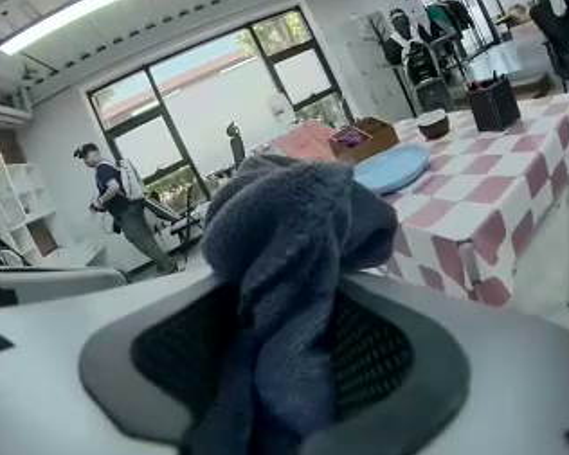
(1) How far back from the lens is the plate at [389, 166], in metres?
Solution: 0.740 metres
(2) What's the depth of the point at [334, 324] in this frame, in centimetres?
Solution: 9.8 centimetres
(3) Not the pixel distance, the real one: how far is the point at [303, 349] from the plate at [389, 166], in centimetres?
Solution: 73.8 centimetres
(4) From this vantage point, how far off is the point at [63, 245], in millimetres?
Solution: 3083 millimetres
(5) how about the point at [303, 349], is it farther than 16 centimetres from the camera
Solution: No
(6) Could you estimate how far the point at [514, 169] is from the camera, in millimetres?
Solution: 418 millimetres
